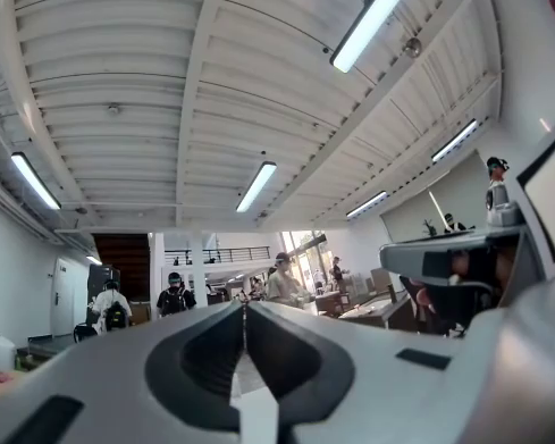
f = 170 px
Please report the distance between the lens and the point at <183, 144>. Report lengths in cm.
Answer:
151.6 cm
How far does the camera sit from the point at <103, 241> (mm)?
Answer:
2509 mm
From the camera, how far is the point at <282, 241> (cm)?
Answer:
534.2 cm
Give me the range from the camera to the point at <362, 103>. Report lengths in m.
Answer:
1.778 m
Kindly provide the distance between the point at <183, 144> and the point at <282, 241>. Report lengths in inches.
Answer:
166.5 in
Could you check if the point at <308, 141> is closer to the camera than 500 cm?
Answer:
yes
